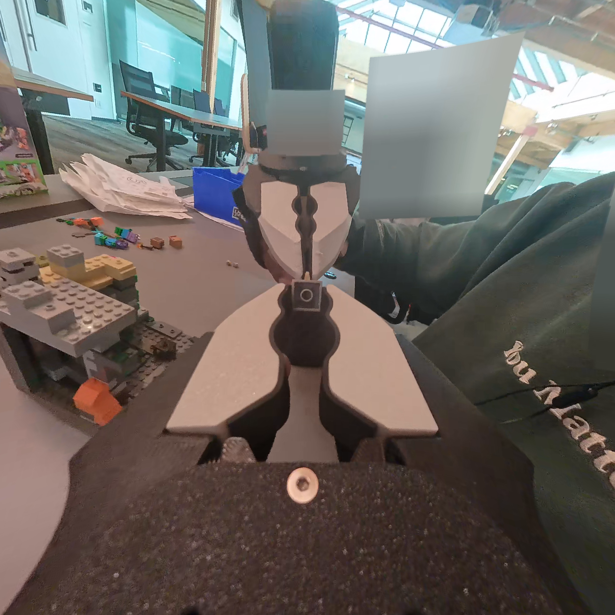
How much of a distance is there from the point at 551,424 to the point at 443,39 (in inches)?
209.11

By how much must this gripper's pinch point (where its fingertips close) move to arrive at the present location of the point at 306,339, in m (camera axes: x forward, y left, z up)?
(0.217, 0.000, -0.054)

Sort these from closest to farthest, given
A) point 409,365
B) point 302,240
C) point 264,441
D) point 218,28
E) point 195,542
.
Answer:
point 195,542 < point 409,365 < point 302,240 < point 264,441 < point 218,28

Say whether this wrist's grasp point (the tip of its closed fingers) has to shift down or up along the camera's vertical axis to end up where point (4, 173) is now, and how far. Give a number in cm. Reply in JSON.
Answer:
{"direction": "up", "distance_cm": 22.5}

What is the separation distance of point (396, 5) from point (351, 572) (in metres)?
5.831

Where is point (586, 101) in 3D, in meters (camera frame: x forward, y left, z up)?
(4.104, -4.441, 3.284)

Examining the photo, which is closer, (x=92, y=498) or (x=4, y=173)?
(x=92, y=498)

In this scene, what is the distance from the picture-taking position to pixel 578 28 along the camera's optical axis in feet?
10.509

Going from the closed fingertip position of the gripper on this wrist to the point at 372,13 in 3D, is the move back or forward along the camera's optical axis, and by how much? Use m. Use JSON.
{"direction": "forward", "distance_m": 4.067}

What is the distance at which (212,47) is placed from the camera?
13.569ft

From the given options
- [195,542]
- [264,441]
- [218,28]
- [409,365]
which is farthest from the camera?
[218,28]

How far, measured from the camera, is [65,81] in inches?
159.14

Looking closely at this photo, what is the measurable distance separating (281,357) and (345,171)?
0.591ft

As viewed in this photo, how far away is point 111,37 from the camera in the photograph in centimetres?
434.9

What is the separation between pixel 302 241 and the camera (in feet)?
0.487

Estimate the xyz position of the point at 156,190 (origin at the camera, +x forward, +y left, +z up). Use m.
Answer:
(0.623, 0.365, 0.283)

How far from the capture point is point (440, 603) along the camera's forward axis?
0.121ft

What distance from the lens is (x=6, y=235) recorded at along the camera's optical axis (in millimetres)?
381

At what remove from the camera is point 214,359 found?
0.267 ft

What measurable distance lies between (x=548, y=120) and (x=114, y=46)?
25.376ft

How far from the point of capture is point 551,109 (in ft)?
14.775

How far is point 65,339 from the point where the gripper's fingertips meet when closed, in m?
0.160

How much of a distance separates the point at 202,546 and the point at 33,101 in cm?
235.0

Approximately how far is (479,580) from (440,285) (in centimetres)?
38.3

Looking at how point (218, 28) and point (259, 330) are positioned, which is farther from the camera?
point (218, 28)

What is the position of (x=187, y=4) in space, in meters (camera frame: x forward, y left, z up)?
(4.340, 2.012, 5.094)

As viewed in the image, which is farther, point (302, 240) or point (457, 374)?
point (457, 374)
